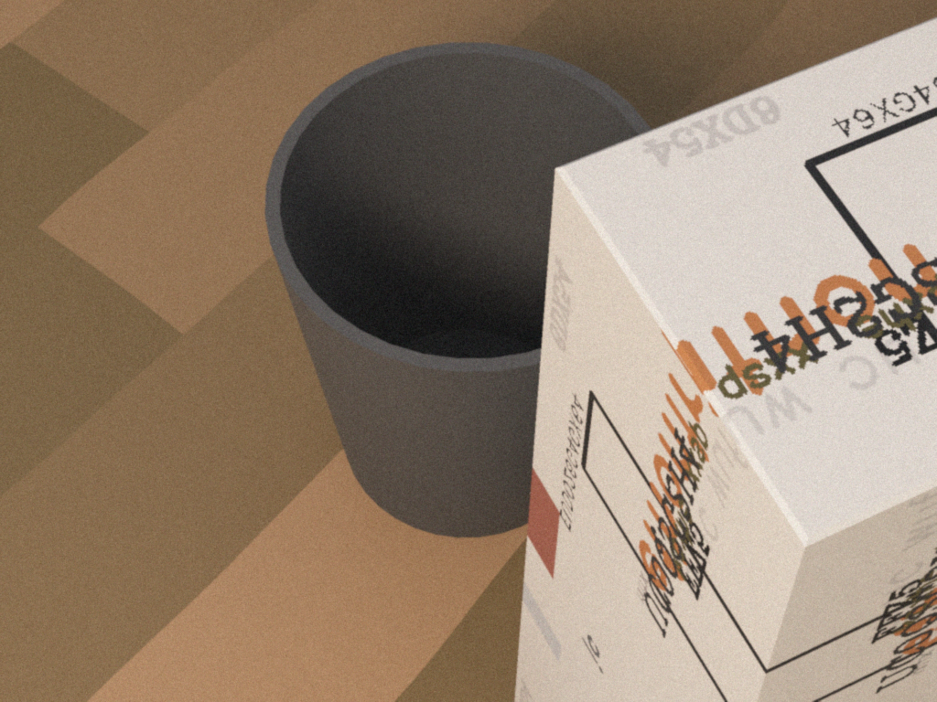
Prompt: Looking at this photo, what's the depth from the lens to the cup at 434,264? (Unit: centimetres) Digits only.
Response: 49.5

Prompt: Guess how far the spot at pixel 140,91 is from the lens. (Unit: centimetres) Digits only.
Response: 55.8

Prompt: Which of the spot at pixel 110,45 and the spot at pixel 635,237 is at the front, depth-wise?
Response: spot at pixel 635,237

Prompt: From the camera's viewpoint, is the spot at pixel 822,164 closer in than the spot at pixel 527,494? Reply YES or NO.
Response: YES

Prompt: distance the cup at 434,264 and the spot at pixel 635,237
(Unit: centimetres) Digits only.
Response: 20.3

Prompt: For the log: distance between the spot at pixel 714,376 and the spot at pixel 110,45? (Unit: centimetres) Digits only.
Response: 32.3

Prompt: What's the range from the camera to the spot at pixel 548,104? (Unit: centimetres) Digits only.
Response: 45.3

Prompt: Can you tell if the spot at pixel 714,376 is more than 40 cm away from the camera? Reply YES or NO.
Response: NO

